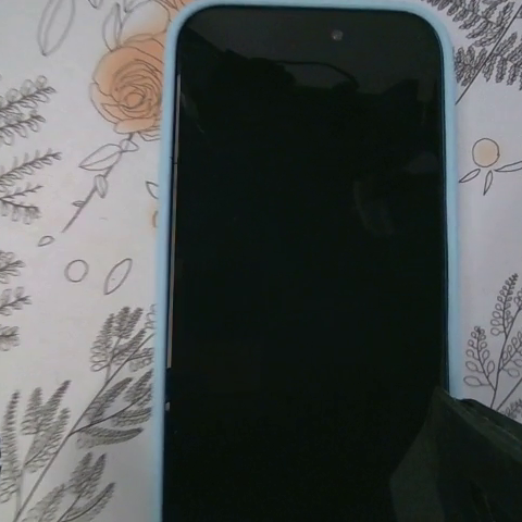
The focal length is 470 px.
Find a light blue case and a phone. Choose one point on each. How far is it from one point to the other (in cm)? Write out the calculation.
Light blue case: at (449, 193), depth ≈ 12.9 cm
Phone: at (308, 305), depth ≈ 12.4 cm
Offset across the image ≈ 5.1 cm
Depth offset = 12.9 − 12.4 = 0.5 cm
Distance = √(offset across the image² + depth offset²) = √(5.1² + 0.5²) = 5.1 cm
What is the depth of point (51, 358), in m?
0.126
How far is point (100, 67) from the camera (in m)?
0.132
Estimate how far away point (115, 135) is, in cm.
13.1
